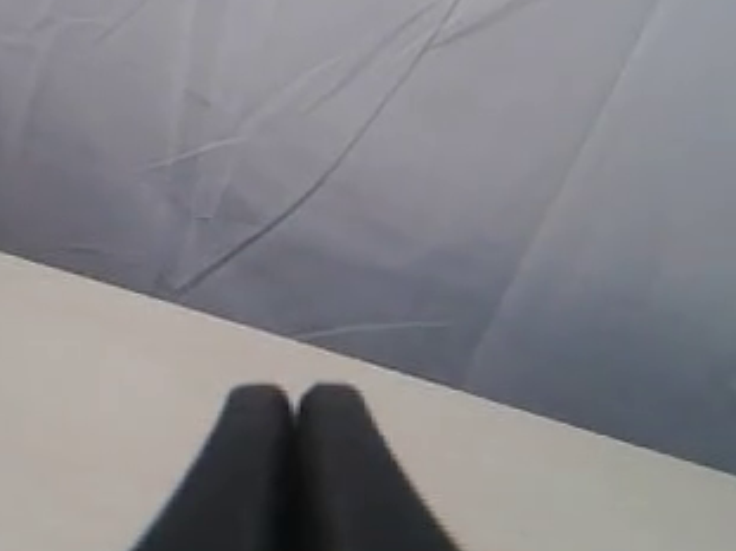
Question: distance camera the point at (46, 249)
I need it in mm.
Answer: 881

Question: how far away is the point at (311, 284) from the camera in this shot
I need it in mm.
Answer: 904

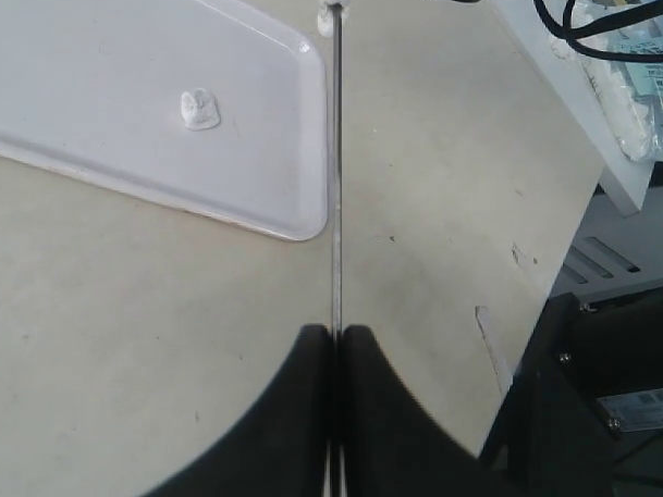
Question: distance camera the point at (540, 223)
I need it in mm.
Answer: 575

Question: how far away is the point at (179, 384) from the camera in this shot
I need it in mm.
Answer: 276

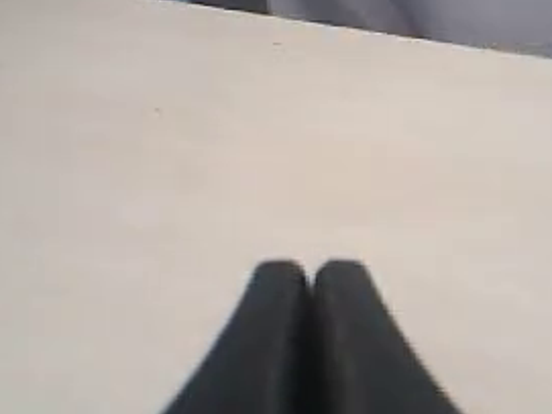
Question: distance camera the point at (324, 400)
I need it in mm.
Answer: 94

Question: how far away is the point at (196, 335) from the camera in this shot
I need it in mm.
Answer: 477

